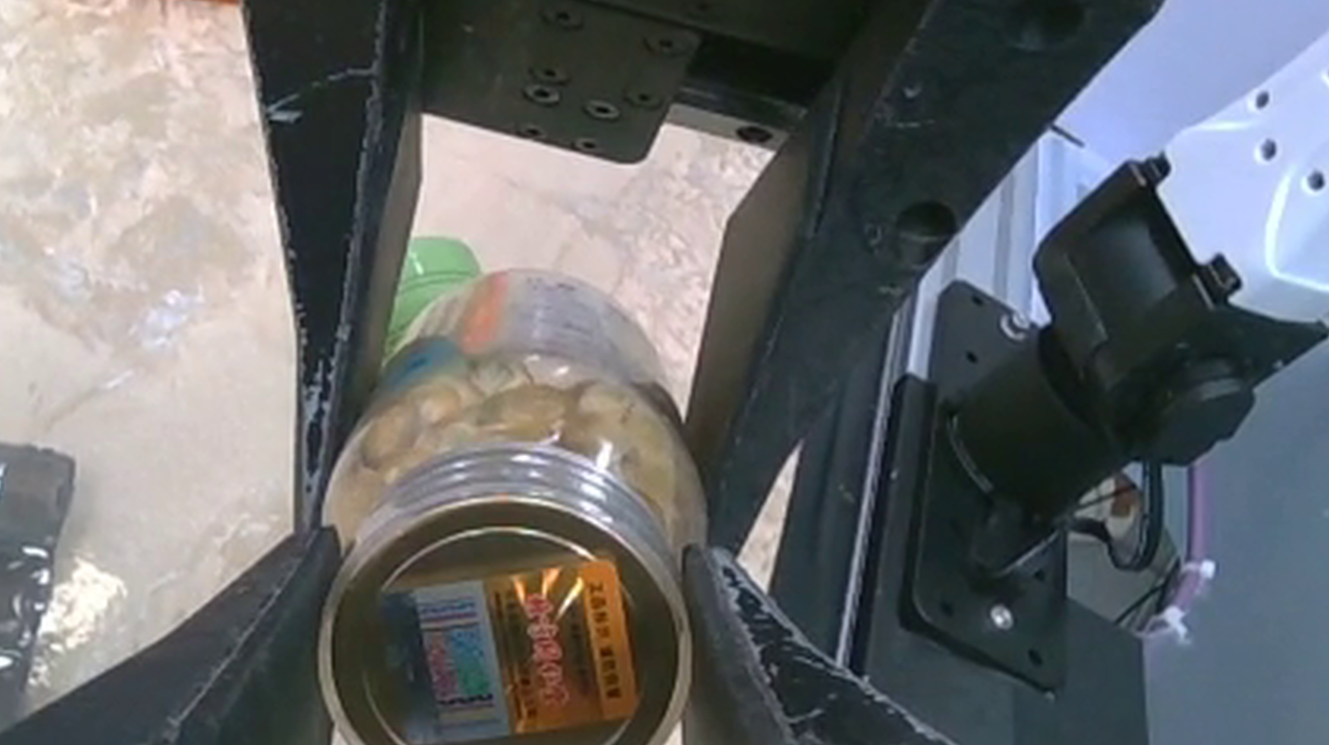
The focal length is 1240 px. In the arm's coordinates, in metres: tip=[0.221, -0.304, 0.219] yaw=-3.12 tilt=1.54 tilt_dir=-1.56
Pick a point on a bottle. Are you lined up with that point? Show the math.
Bottle: pixel (512, 494)
Spot straight below the gripper: (510, 579)
Error right in the picture ≈ -0.008 m
Error up in the picture ≈ -0.004 m
Picture right, in the arm's axes = (cos(yaw), sin(yaw)) = (cos(-3.12), sin(-3.12)) = (-1.000, -0.022)
Picture up, in the arm's axes = (-sin(yaw), cos(yaw)) = (0.022, -1.000)
Move = error right × picture right + error up × picture up = -0.008 × (-1.000, -0.022) + (-0.004) × (0.022, -1.000) = (0.008, 0.004) m
Target = tip + move = (0.221, -0.304) + (0.008, 0.004) = (0.229, -0.300) m
Distance to move = √(0.008² + 0.004²) = 0.009 m
Lined up (within 0.02 m)? 0.009 < 0.02, so yes
